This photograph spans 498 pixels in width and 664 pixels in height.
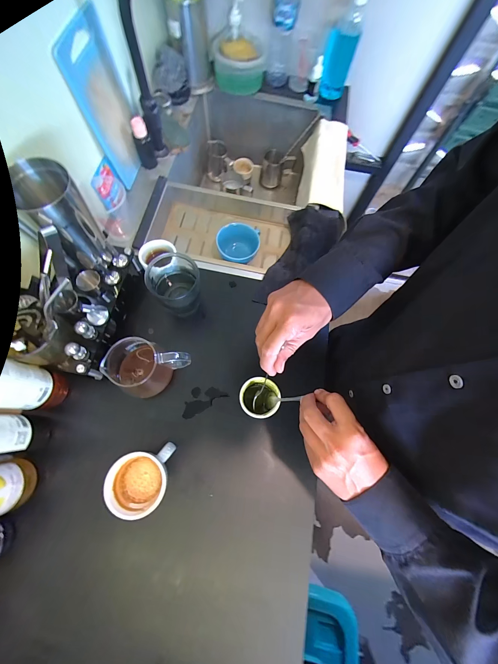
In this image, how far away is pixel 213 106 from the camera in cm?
73.1

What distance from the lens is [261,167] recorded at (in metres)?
0.898

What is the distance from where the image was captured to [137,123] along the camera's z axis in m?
0.529

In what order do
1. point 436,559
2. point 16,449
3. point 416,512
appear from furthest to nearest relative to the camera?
point 16,449
point 416,512
point 436,559

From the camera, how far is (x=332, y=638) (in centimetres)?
72.2

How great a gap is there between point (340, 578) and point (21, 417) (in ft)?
4.926

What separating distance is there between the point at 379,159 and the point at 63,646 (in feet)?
4.865

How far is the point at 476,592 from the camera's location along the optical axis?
23.2 cm

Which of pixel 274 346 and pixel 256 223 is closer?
pixel 274 346

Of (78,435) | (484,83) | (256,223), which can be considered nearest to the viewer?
(78,435)

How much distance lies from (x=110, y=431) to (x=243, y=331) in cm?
29.3

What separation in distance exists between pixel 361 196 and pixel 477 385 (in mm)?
1200

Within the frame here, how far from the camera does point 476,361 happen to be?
206 mm

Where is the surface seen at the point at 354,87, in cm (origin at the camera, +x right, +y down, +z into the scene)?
(31.8, -74.4, 78.8)

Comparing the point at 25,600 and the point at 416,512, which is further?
the point at 25,600

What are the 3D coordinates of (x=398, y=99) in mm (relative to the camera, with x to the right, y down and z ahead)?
(543, -847, 946)

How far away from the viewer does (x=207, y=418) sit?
452 mm

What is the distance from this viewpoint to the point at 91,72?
436 mm

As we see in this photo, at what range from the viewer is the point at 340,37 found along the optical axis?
615 millimetres

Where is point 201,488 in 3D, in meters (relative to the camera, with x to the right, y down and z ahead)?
(-0.080, 0.258, 0.416)

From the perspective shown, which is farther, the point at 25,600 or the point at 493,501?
the point at 25,600

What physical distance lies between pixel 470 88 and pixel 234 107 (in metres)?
1.713

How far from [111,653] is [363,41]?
1.344m
